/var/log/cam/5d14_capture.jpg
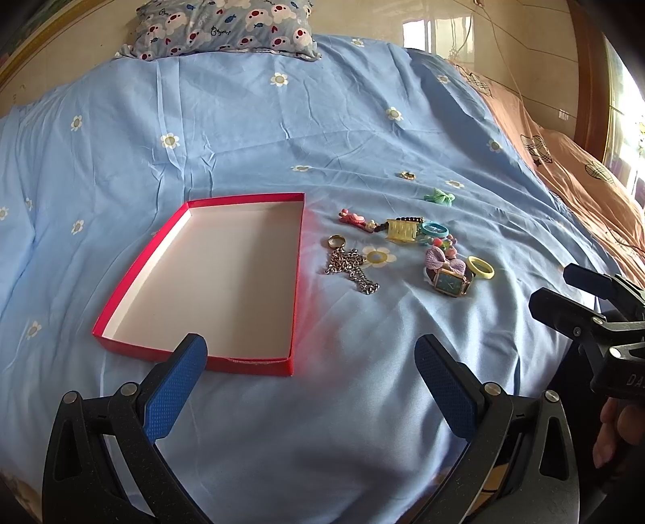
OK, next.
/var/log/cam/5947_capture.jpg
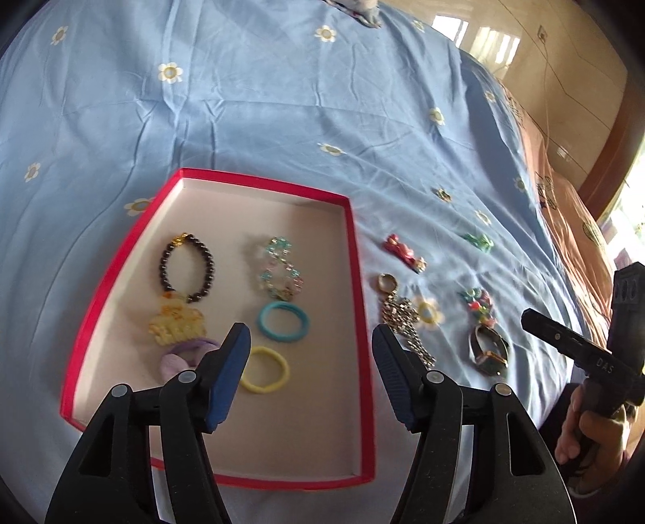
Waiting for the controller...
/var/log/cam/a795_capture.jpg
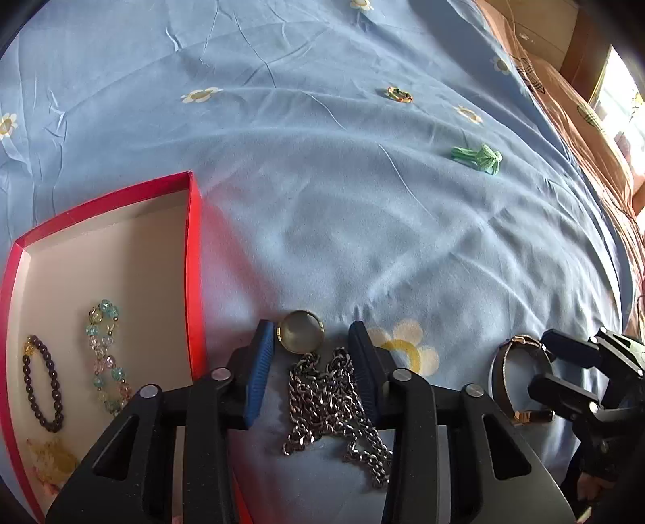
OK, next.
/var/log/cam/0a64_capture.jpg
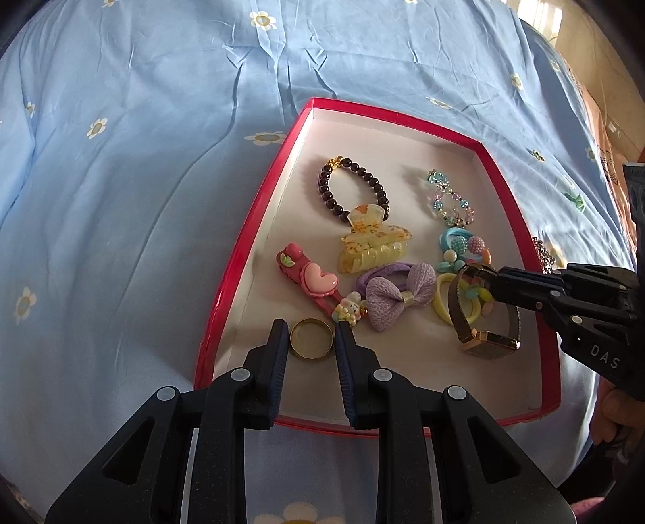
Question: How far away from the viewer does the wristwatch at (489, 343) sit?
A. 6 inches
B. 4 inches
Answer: B

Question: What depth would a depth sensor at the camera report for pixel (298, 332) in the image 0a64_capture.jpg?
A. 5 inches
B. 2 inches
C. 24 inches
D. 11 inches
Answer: A

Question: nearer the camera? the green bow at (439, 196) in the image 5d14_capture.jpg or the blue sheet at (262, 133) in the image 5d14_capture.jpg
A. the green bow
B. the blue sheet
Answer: A

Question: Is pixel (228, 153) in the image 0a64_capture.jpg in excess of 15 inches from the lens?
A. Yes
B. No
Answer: B

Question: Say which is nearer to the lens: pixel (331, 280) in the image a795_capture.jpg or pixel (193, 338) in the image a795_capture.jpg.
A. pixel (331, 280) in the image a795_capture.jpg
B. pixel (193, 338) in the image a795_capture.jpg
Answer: B

